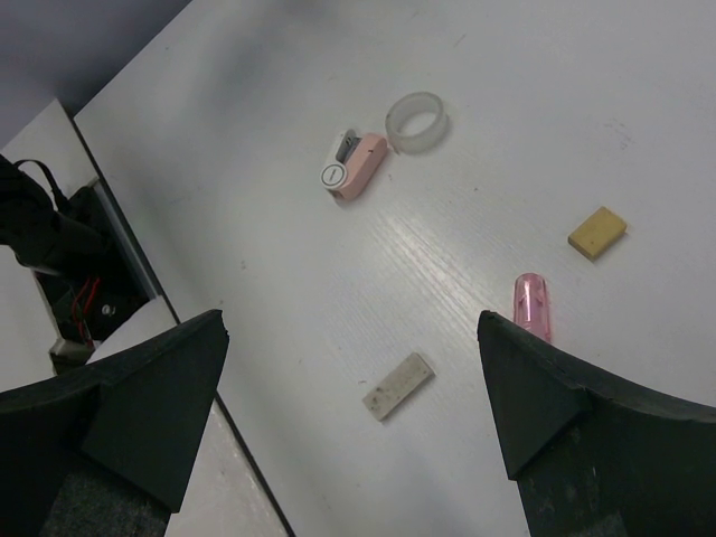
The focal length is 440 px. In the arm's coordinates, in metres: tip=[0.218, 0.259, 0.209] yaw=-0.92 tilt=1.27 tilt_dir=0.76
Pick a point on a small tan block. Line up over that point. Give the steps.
Small tan block: at (602, 228)
Where the gripper would land: (453, 384)
Error right in the picture ≈ 0.112 m
Error up in the picture ≈ 0.098 m
Picture right, in the arm's axes = (cos(yaw), sin(yaw)) = (cos(-0.92), sin(-0.92)) = (0.606, -0.796)
Picture up, in the arm's axes = (-sin(yaw), cos(yaw)) = (0.796, 0.606)
Move = error right * picture right + error up * picture up = 0.112 * (0.606, -0.796) + 0.098 * (0.796, 0.606) = (0.146, -0.030) m
Target = tip + move = (0.218, 0.259) + (0.146, -0.030) = (0.364, 0.229) m
Distance to move = sqrt(0.146^2 + (-0.030)^2) = 0.149 m
Lined up before moving (within 0.02 m)? 0.149 >= 0.02, so no
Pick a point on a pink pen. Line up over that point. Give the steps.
Pink pen: at (530, 288)
Where the gripper would land: (453, 384)
Error right in the picture ≈ 0.061 m
Error up in the picture ≈ 0.063 m
Picture right, in the arm's axes = (cos(yaw), sin(yaw)) = (cos(-0.92), sin(-0.92)) = (0.606, -0.796)
Picture up, in the arm's axes = (-sin(yaw), cos(yaw)) = (0.796, 0.606)
Move = error right * picture right + error up * picture up = 0.061 * (0.606, -0.796) + 0.063 * (0.796, 0.606) = (0.087, -0.010) m
Target = tip + move = (0.218, 0.259) + (0.087, -0.010) = (0.305, 0.249) m
Distance to move = sqrt(0.087^2 + (-0.010)^2) = 0.088 m
Lined up before moving (within 0.02 m)? 0.088 >= 0.02, so no
